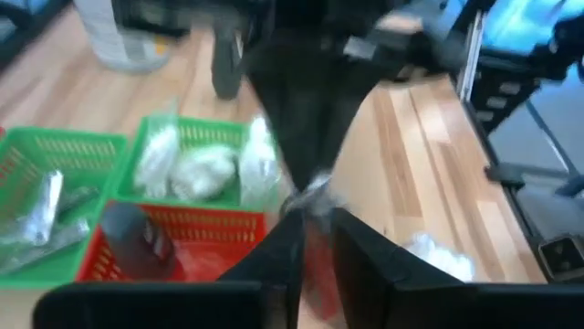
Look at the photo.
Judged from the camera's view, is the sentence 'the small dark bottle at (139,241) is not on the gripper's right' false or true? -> true
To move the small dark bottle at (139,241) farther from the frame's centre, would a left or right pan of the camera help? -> right
